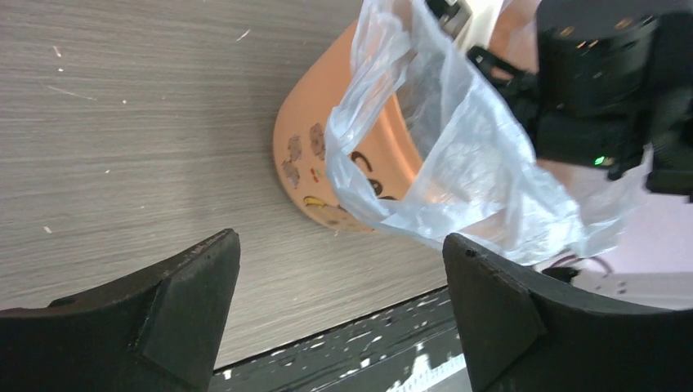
The forward offset of the bag at [485, 195] from the gripper's fingertips along the gripper's pointing direction is 2.4 centimeters.
Relative to the gripper, the bag at [485, 195] is on the right.
